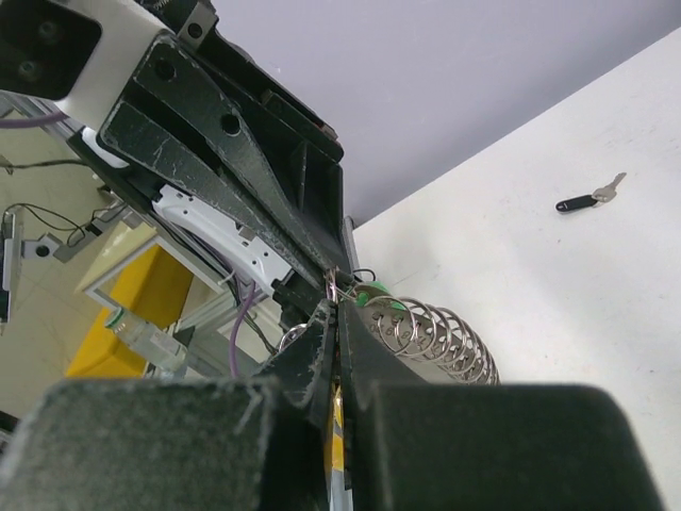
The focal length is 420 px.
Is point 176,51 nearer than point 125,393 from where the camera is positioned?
No

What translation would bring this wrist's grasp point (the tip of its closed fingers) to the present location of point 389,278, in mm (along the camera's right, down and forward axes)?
(77, 14, 506)

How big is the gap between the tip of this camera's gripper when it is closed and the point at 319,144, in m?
0.098

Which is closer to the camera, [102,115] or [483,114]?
[102,115]

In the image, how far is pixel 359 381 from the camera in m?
0.076

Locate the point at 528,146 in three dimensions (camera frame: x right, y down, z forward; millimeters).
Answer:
(306, -184, 676)

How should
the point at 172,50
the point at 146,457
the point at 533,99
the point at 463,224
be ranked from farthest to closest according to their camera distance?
the point at 533,99 → the point at 463,224 → the point at 172,50 → the point at 146,457

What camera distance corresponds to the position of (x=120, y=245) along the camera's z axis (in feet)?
6.998

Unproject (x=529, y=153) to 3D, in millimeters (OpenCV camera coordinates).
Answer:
(301, -168, 662)

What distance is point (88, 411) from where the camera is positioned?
3.2cm

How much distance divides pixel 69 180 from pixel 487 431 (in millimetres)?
3494

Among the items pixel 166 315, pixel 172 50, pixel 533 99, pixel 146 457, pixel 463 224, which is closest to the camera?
pixel 146 457

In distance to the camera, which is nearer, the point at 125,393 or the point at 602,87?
the point at 125,393

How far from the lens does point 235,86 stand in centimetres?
18.3

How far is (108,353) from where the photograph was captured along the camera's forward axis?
2.270 meters

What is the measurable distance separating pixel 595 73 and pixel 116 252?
211.8 cm

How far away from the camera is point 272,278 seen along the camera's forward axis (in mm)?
532

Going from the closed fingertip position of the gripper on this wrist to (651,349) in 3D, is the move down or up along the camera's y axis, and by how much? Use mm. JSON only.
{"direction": "down", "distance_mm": 65}

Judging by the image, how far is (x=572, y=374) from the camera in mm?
396

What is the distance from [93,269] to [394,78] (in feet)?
6.627

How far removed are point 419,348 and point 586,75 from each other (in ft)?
2.608

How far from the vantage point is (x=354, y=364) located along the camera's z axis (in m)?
0.087

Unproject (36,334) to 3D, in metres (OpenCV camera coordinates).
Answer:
(-1.764, 0.441, 2.366)

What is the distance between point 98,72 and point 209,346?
0.842m

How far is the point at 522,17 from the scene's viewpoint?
678 mm

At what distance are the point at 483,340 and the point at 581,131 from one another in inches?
14.94

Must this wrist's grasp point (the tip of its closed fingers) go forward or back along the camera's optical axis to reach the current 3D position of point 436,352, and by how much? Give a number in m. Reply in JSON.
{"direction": "forward", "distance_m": 0.020}
